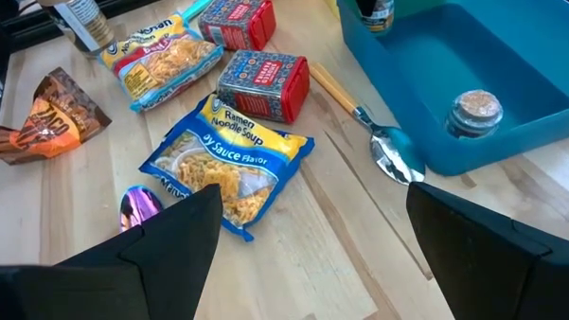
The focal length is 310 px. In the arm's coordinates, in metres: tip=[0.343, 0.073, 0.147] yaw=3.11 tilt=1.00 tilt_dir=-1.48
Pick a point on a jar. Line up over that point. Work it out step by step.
Jar: at (376, 16)
Where the gripper would land: (348, 291)
Gap right in the picture ≈ 0.064 m
Gap up in the picture ≈ 0.285 m
Picture right, in the arm's axes = (cos(yaw), sin(yaw)) = (cos(3.11), sin(3.11)) = (-1.000, 0.032)
Picture up, in the arm's axes = (-sin(yaw), cos(yaw)) = (-0.032, -1.000)
Move = gap right * picture right + gap up * picture up = 0.064 * (-1.000, 0.032) + 0.285 * (-0.032, -1.000) = (-0.073, -0.283) m
Goal = tip + move = (0.343, 0.073) + (-0.073, -0.283) = (0.270, -0.210) m
Distance to move = sqrt((-0.073)^2 + (-0.283)^2) = 0.292 m
Lined up before moving (within 0.02 m)? 0.292 >= 0.02, so no
